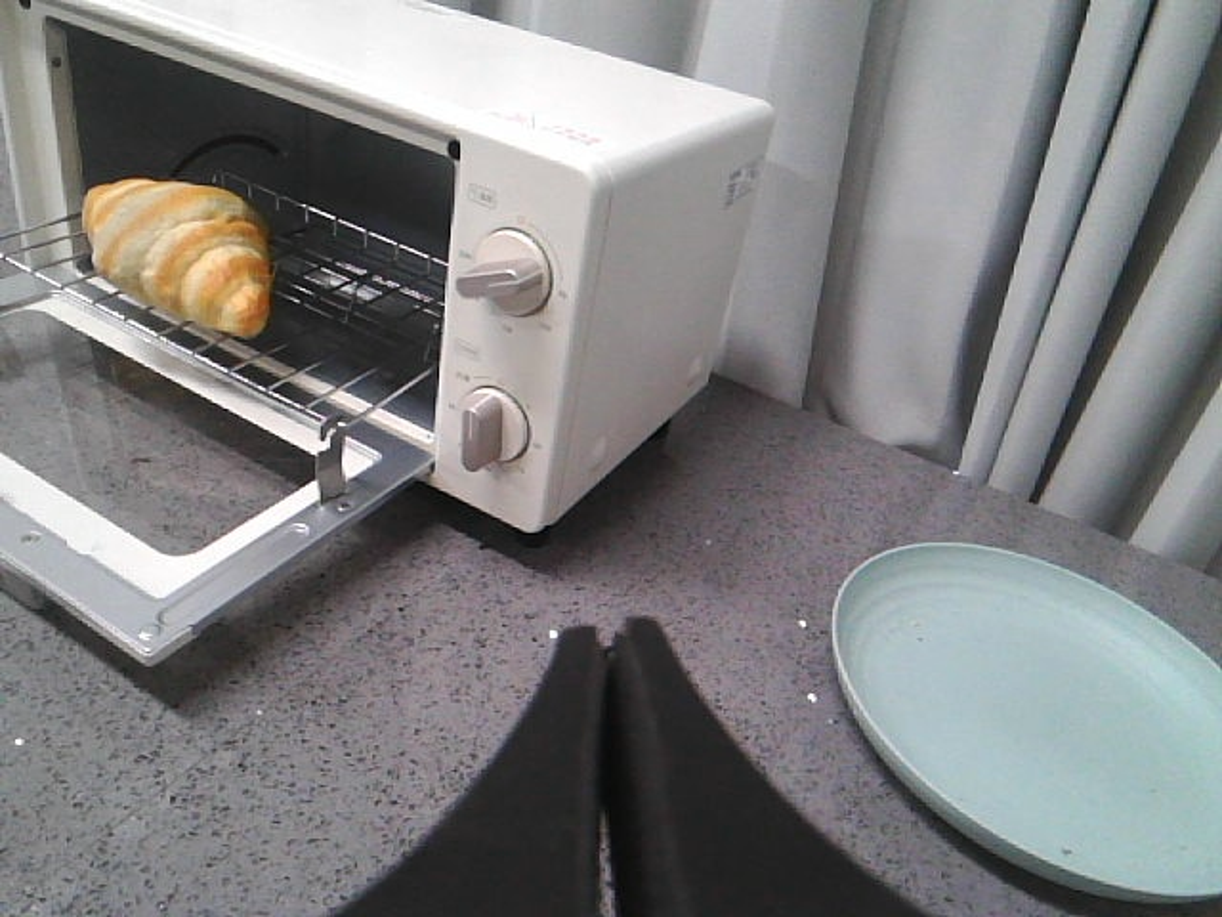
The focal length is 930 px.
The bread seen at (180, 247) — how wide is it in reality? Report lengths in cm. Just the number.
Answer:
6.5
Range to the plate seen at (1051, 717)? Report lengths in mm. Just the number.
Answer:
444
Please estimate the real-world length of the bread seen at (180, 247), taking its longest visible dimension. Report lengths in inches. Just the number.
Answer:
4.2
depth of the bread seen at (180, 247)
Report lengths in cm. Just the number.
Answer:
45.7
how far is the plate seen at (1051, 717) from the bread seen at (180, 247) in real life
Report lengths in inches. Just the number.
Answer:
18.6
